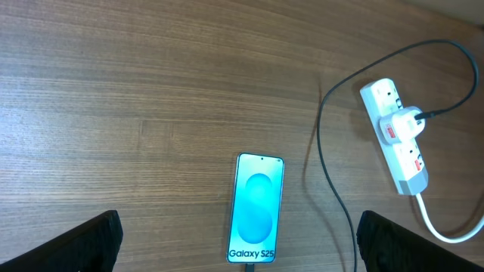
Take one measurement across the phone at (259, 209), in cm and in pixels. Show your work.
True size ≈ 6.8 cm
Edge pixels: (232, 207), (279, 212)
Size in the image = √((279 - 232)² + (212 - 207)²) = 47 px
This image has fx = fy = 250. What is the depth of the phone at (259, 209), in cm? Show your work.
Depth = focal length × true size / size in the image = 250 × 6.8 / 47 = 36.2 cm
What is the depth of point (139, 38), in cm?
31.5
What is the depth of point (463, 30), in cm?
55.2
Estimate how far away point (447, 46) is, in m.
0.528
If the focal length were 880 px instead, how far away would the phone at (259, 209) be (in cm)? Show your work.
Depth = focal length × true size / size in the image = 880 × 6.8 / 47 = 127.3 cm
